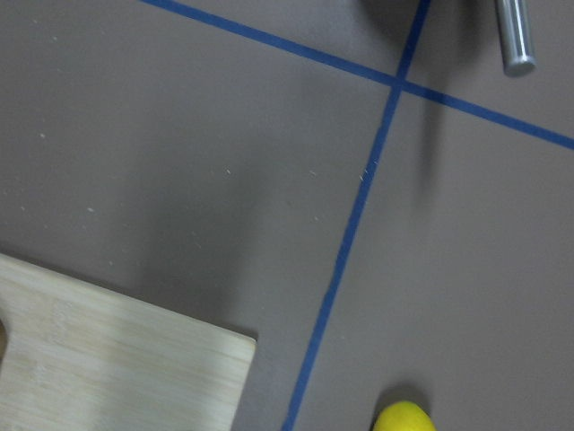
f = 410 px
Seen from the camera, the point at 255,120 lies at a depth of 39 cm.
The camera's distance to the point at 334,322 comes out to 38 cm.
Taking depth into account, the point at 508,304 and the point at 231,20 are 37 cm apart.
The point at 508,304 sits 38 cm from the camera.
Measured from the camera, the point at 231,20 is 39 cm away.
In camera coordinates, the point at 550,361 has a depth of 38 cm.
